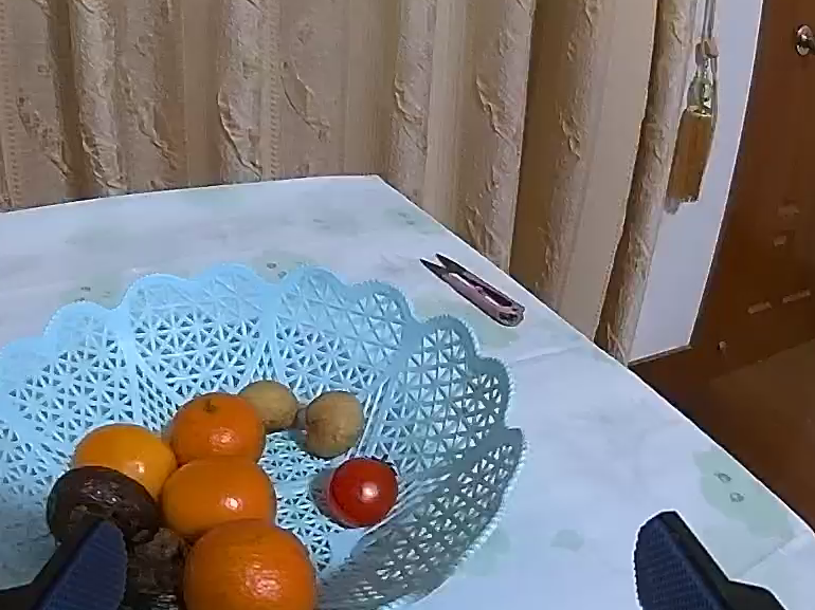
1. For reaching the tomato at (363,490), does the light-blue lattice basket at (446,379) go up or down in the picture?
down
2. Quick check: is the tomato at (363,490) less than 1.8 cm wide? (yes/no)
no
